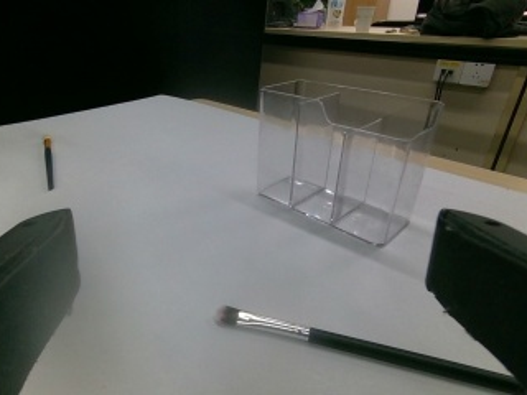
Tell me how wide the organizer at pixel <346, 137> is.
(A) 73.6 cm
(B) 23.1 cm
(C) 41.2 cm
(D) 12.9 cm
D
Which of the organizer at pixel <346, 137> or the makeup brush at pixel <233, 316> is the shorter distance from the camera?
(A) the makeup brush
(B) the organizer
A
